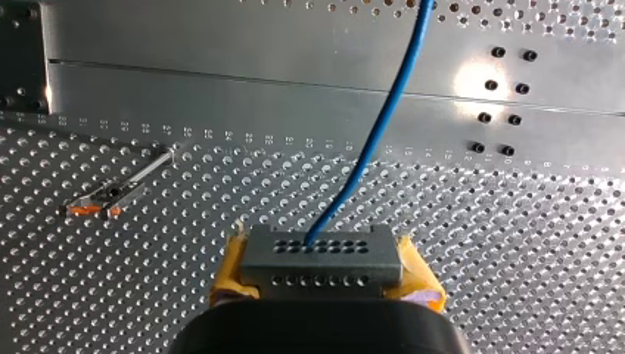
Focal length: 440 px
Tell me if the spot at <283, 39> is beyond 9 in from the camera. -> yes
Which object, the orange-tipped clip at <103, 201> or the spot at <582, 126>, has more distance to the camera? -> the spot at <582, 126>
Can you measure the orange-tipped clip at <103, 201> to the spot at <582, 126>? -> about 17.1 in
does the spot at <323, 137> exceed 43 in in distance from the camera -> no
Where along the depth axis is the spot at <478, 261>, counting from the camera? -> about 18.9 in
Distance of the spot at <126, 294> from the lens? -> about 19.3 in
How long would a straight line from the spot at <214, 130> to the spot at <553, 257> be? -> about 15.0 in
